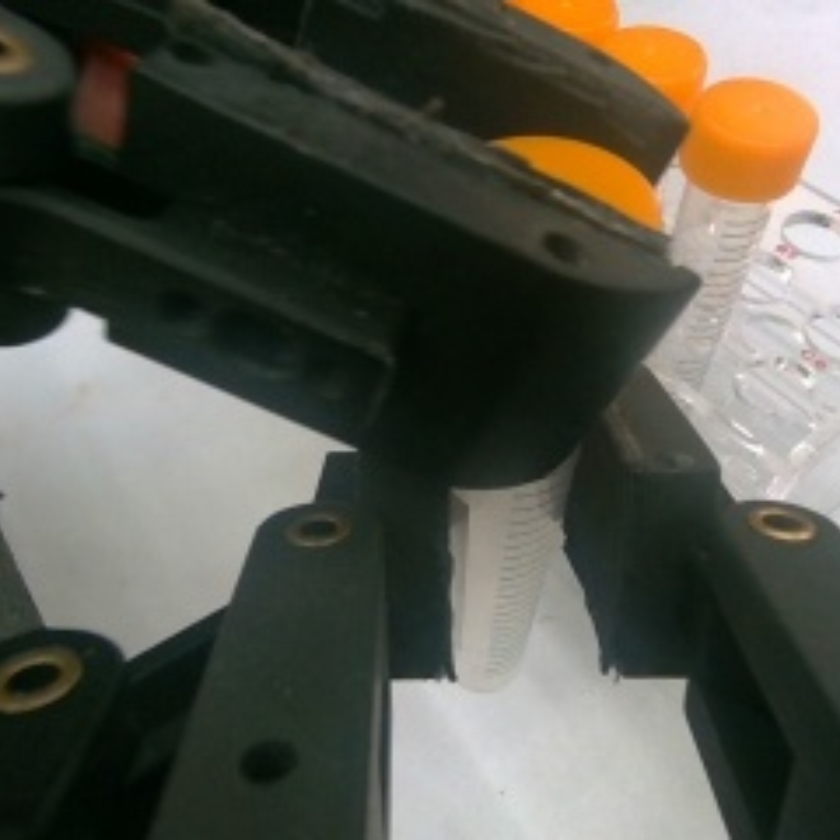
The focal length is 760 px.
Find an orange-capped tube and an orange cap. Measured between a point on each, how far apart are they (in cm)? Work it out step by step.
Orange-capped tube: pixel (659, 54), depth ≈ 13.6 cm
Orange cap: pixel (754, 120), depth ≈ 12.4 cm
Offset across the image ≈ 2.1 cm
Depth offset = 13.6 - 12.4 = 1.2 cm
Total distance = sqrt(offset across the image^2 + depth offset^2) = sqrt(2.1^2 + 1.2^2) = 2.4 cm
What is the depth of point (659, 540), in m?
0.08
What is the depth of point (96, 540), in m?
0.21
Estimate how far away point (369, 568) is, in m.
0.07
